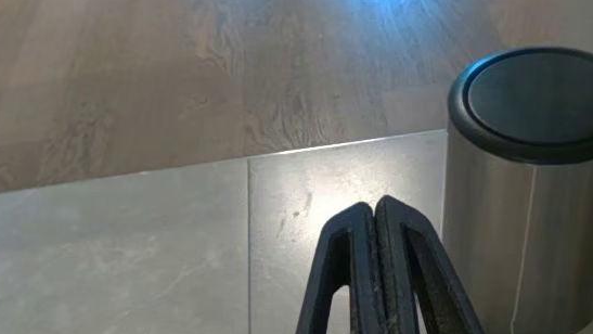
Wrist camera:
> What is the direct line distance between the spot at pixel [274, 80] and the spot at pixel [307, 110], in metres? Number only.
0.12
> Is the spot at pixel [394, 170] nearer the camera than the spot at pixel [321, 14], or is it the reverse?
spot at pixel [394, 170]
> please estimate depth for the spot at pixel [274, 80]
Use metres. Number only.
1.39
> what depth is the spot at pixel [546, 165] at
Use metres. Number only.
0.71
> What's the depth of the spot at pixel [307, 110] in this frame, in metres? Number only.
1.31
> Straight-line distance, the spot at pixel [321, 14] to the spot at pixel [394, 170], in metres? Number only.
0.53
